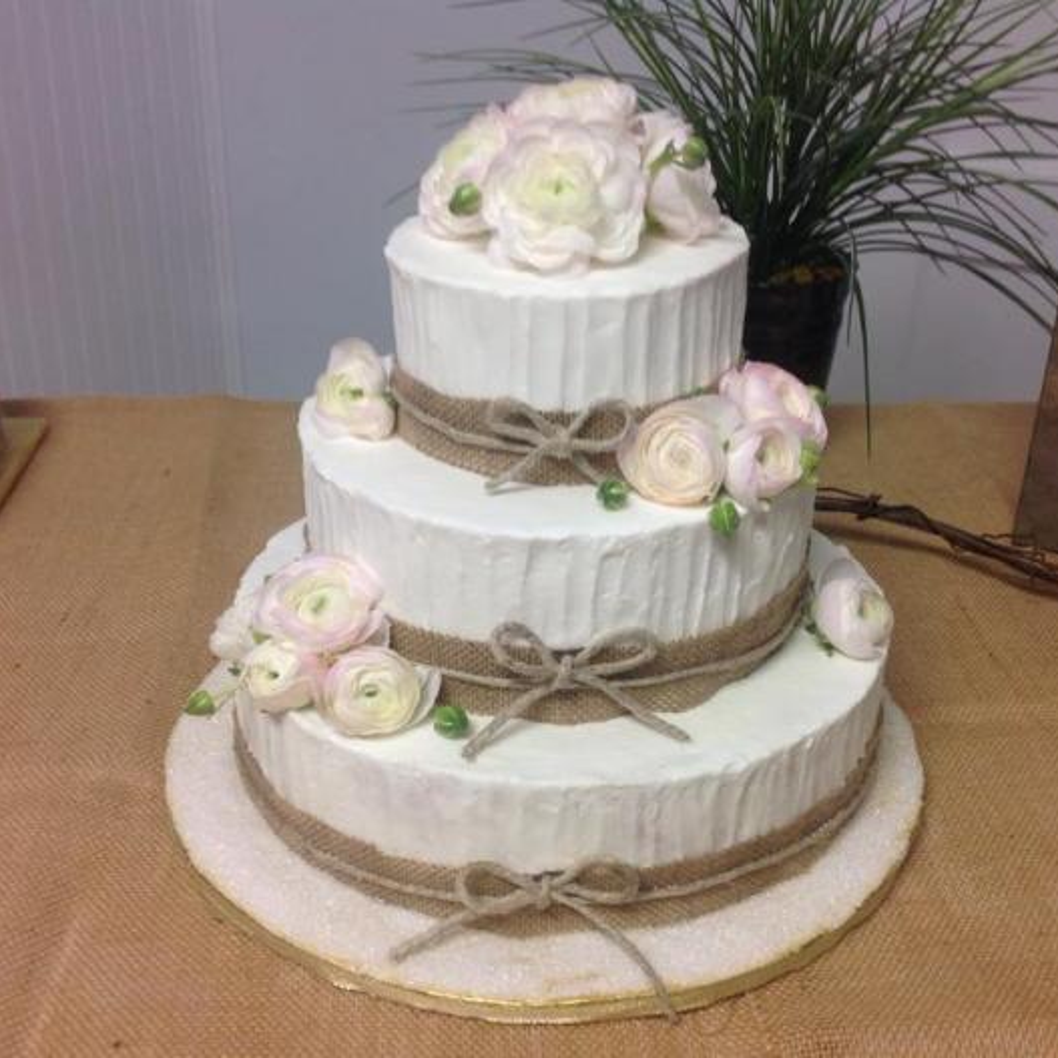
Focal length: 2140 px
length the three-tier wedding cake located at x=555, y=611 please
approx. 0.410 metres
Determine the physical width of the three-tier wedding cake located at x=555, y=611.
approx. 0.285 metres
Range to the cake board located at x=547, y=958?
approx. 0.951 metres
